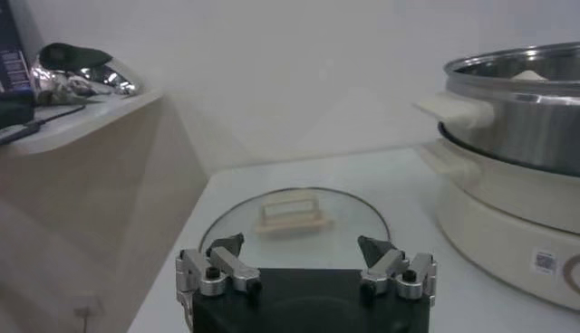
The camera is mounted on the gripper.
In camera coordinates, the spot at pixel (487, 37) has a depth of 59.4 cm.
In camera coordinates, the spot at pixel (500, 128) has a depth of 26.9 cm.
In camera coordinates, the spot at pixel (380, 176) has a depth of 58.3 cm.
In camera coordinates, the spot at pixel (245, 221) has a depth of 49.6 cm.
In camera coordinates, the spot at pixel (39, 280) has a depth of 88.0 cm.
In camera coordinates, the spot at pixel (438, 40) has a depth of 59.8 cm.
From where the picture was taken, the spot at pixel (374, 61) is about 61.8 cm away.
